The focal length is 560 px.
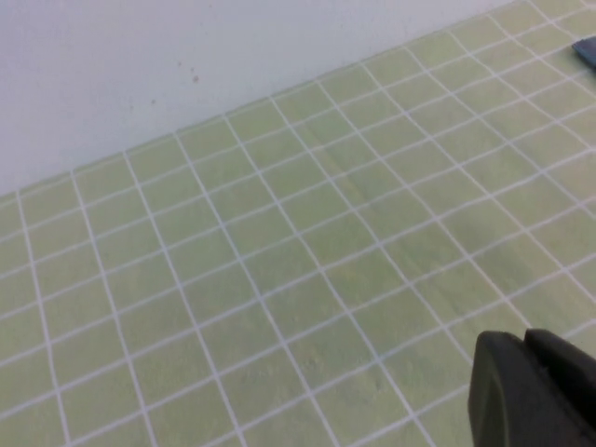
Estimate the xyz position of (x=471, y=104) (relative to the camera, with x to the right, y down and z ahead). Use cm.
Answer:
(16.8, -12.1, 53.7)

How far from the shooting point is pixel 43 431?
1.225ft

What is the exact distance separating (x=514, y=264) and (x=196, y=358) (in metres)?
0.239

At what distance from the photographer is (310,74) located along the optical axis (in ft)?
1.947

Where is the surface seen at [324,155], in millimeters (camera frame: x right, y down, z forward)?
(27, -71, 521)

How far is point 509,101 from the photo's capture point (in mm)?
531

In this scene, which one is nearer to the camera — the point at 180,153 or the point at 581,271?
the point at 581,271

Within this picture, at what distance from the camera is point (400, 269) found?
425 millimetres

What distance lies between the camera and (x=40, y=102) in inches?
19.06

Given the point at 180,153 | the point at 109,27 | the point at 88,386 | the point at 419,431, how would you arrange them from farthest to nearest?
the point at 180,153
the point at 109,27
the point at 88,386
the point at 419,431

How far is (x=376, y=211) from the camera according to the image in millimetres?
467

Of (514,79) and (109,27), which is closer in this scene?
(109,27)

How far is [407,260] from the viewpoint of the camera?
43.0 cm

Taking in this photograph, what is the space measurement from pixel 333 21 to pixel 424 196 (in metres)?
0.213

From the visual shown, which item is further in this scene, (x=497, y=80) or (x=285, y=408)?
(x=497, y=80)

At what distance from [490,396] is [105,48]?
1.513 ft

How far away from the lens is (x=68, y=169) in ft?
1.779

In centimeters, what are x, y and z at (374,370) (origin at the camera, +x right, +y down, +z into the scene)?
(5.3, 9.2, 37.4)

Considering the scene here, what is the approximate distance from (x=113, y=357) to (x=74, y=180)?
0.206 meters

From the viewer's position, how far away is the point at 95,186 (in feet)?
1.726

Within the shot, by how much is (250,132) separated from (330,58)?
122 millimetres

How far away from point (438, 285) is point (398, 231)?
6.0 cm

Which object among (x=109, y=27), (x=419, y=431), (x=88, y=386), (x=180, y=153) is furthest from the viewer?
(x=180, y=153)
